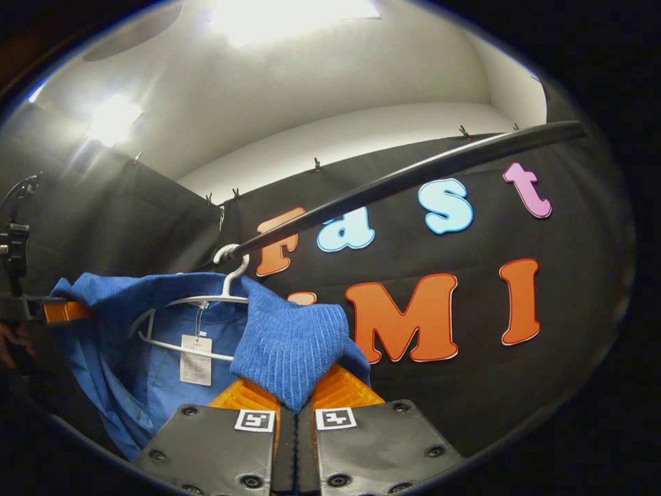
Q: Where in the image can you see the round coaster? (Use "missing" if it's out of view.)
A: missing
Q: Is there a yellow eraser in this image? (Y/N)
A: N
Q: I want to know how far the surface at (x=340, y=391) is from the surface at (x=264, y=375). Use centimeters. A rough figure will do. Just the number.
A: 4
